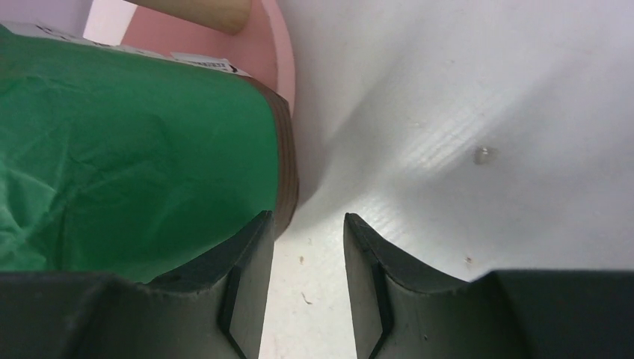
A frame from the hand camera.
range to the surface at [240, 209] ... 14.0 centimetres.
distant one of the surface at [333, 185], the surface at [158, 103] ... The surface at [333, 185].
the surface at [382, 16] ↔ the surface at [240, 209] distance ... 12.6 centimetres.
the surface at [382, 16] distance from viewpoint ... 17.3 centimetres.
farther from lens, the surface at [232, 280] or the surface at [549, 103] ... The surface at [549, 103].
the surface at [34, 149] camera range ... 8.3 centimetres.
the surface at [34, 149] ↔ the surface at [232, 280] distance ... 6.2 centimetres.
